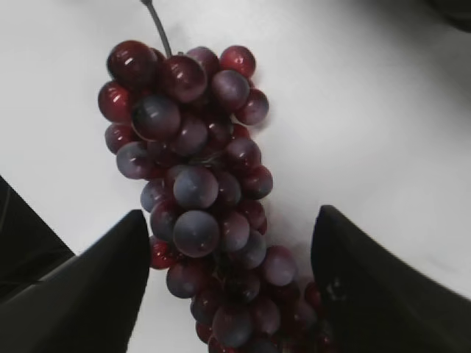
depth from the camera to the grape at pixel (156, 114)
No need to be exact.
Roughly 11 centimetres

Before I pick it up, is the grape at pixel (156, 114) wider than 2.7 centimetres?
No

